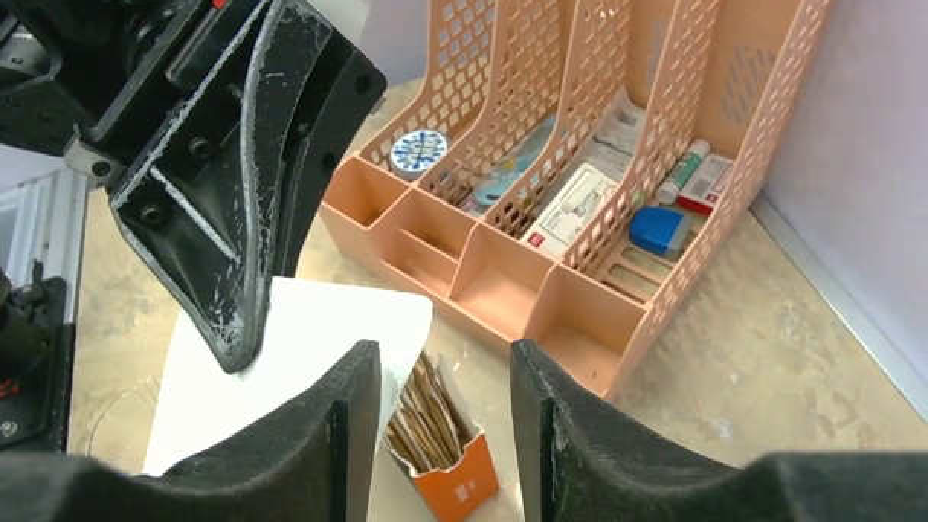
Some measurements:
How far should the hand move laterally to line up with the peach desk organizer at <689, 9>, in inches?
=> Right: 7.3in
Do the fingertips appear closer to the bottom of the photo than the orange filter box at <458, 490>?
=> No
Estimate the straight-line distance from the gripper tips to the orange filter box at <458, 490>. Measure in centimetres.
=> Approximately 28.7cm
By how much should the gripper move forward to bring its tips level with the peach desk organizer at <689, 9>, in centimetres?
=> Approximately 36.7cm
